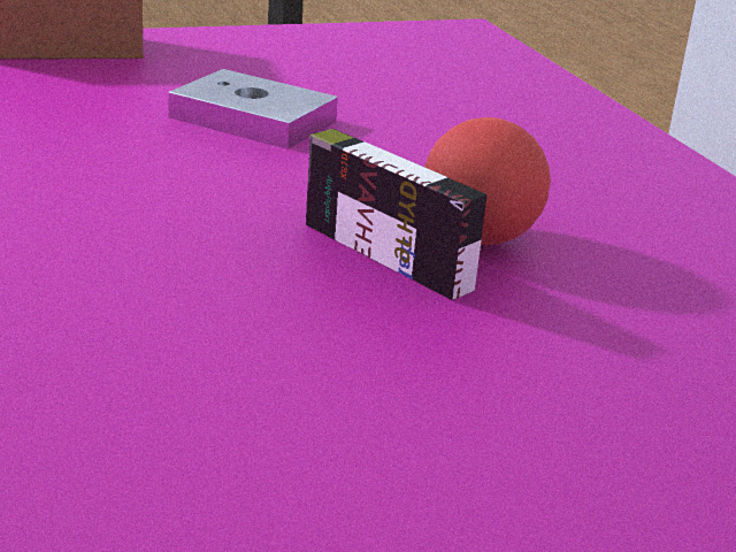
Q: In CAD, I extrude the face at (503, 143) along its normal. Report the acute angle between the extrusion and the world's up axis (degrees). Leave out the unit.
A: 32
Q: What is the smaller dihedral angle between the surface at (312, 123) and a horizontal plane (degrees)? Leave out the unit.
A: 90
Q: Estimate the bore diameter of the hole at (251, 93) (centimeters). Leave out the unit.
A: 2
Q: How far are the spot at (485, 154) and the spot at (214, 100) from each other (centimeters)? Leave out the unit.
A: 23
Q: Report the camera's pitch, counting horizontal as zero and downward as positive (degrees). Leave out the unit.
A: 28
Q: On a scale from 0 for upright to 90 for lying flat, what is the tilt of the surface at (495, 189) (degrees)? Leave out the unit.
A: 15
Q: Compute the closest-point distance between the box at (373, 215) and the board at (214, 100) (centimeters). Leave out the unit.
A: 10
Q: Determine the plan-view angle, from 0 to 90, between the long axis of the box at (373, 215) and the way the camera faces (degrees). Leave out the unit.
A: 47
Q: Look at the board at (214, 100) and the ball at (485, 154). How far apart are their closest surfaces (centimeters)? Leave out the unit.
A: 12
